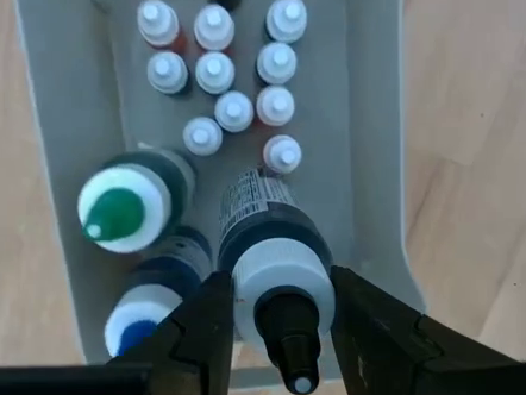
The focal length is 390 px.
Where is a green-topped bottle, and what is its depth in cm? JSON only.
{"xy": [121, 211], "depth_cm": 11.4}
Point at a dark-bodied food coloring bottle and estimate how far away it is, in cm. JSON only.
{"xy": [261, 220], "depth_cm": 11.3}
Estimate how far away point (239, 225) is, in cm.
11.7
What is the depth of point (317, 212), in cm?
22.3
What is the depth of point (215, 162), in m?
0.21
